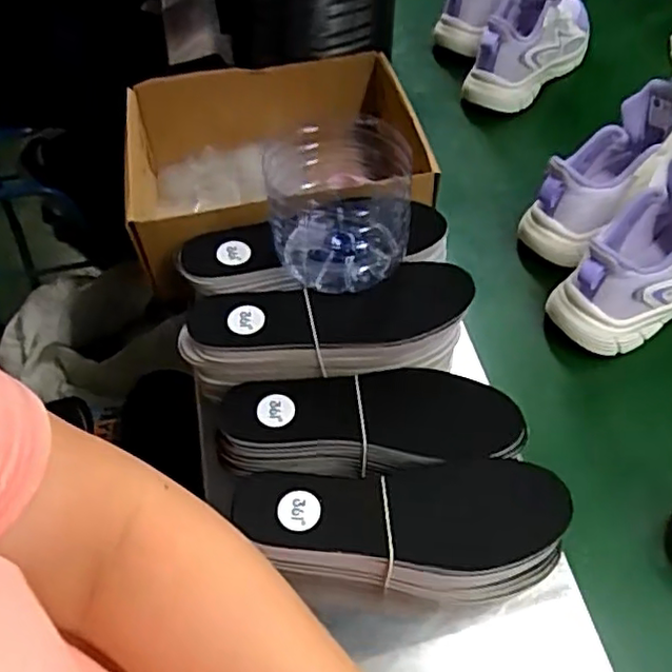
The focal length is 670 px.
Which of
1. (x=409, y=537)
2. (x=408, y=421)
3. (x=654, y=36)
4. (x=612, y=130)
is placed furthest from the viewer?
(x=654, y=36)

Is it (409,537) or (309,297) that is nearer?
(409,537)

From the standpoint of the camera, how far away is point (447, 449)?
46.0 cm

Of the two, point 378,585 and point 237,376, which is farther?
point 237,376

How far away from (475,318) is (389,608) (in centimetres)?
31.5

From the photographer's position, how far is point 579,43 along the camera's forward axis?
0.864 meters

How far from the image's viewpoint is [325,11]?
697 millimetres

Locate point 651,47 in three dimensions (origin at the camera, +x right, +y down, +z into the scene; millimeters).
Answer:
(522, -477, 1114)

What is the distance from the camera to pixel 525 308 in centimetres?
66.3

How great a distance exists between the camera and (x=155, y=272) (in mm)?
593

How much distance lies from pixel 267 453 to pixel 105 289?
47.43 inches

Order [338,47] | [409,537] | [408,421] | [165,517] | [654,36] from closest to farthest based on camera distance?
[165,517] → [409,537] → [408,421] → [338,47] → [654,36]

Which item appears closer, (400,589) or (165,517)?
(165,517)

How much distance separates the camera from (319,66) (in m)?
0.695

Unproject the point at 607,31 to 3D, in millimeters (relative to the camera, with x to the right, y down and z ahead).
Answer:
(444, -500, 1103)

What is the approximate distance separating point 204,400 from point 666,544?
1.197 ft

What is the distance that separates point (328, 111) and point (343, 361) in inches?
12.46

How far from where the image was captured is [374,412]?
48.5 centimetres

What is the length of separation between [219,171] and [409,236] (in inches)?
10.82

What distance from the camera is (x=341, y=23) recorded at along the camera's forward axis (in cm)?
70.6

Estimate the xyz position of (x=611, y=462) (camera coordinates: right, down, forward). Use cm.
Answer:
(22.1, 10.2, 54.0)

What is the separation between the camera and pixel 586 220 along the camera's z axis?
63.7cm

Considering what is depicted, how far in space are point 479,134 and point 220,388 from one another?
0.498 meters
